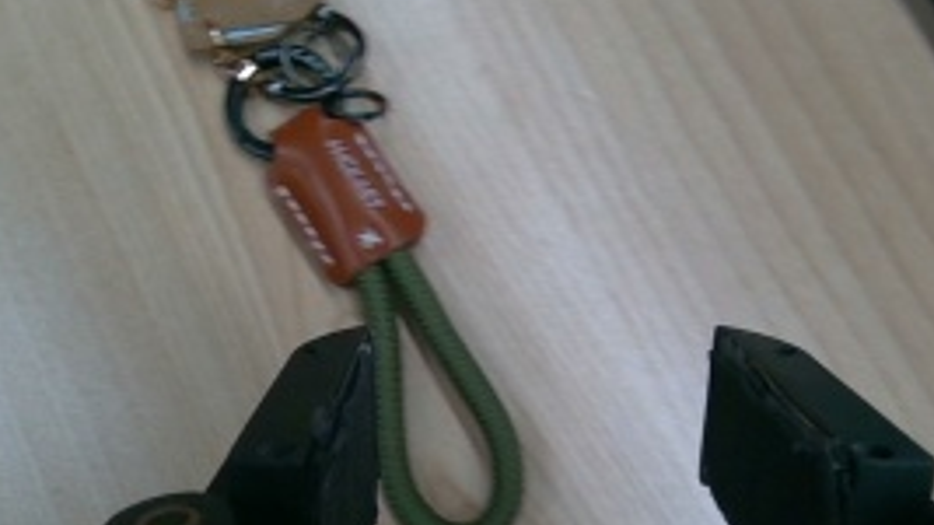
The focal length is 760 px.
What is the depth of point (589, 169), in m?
0.181
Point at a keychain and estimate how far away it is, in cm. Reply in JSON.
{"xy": [285, 47], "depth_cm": 17.6}
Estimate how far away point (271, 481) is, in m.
0.070
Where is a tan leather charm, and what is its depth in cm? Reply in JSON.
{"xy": [341, 197], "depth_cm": 16.5}
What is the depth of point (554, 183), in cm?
18.0
